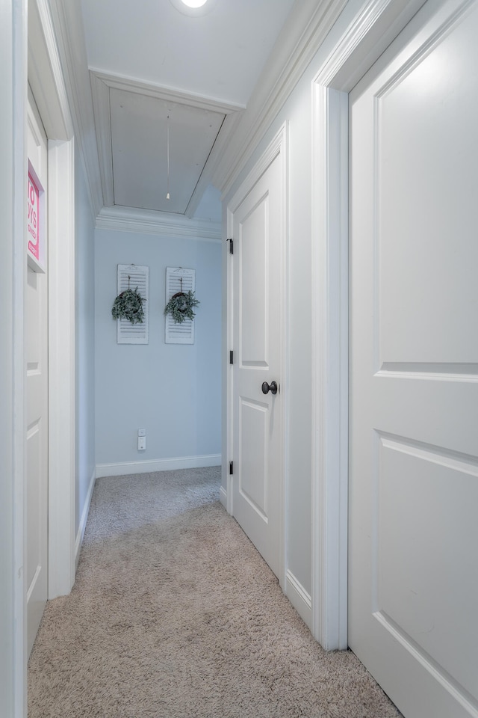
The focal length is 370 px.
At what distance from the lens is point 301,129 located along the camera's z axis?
4.73ft

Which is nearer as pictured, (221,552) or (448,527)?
(448,527)

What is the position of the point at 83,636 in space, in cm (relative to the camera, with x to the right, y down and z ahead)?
(-56, 100, 133)

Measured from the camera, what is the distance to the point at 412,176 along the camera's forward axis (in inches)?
39.4

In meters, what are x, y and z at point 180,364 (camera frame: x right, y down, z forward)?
(-0.54, 0.05, 3.41)

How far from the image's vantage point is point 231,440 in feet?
7.77

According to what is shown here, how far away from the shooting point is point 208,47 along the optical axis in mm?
1527

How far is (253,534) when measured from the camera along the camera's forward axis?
198 cm

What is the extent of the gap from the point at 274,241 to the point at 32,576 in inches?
65.2

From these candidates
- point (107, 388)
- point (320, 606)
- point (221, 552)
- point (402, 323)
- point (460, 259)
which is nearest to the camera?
point (460, 259)

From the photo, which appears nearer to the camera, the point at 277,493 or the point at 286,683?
the point at 286,683

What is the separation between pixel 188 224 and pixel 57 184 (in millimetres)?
1888

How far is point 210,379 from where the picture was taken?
138 inches

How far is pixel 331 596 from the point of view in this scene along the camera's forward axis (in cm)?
125

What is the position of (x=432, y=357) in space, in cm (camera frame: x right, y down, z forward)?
(50, 0, 95)

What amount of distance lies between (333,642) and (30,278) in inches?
65.9

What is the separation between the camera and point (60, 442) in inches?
62.5

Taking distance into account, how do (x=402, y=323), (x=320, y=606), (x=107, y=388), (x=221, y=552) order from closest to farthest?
(x=402, y=323), (x=320, y=606), (x=221, y=552), (x=107, y=388)

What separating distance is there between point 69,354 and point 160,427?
72.6 inches

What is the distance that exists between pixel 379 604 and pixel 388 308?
2.98 ft

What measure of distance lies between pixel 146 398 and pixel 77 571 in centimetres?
170

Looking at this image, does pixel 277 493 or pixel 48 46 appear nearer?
pixel 48 46

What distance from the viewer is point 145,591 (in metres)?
1.59
